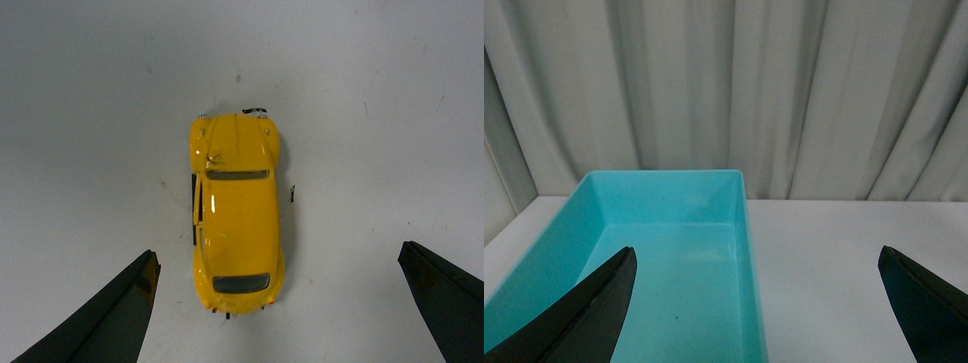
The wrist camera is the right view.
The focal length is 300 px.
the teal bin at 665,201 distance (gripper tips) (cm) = 40.4
